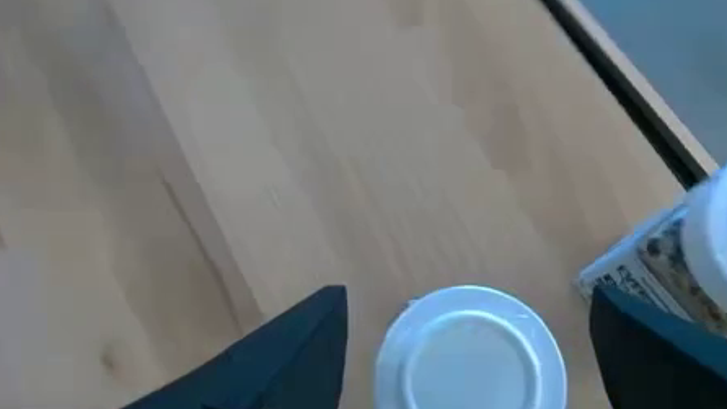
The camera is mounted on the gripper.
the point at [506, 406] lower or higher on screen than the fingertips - Lower.
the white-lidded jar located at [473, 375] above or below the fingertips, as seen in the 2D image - Below.
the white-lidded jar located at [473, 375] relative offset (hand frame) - 0.002 meters right, 0.021 meters down, 0.006 meters forward.
